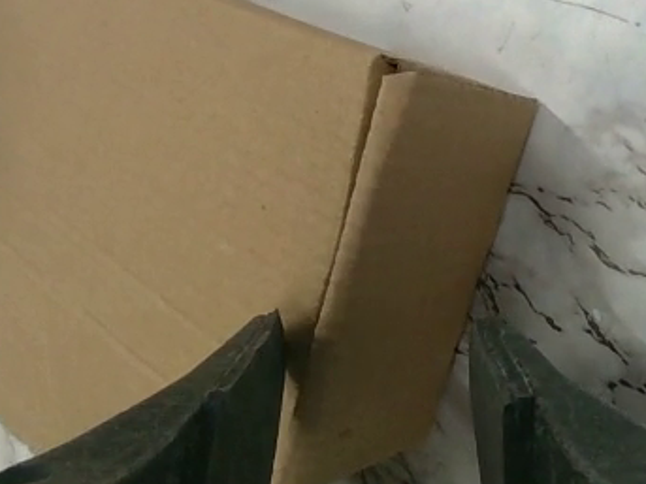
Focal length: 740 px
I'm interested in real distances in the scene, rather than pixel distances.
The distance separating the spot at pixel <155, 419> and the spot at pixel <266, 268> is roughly 2.5 inches.
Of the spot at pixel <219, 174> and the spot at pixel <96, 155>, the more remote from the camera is the spot at pixel <96, 155>.
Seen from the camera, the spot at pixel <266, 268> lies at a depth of 6.1 inches.
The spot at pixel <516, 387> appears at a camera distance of 4.1 inches.
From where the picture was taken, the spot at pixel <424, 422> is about 7.3 inches away.
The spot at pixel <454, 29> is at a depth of 7.2 inches.
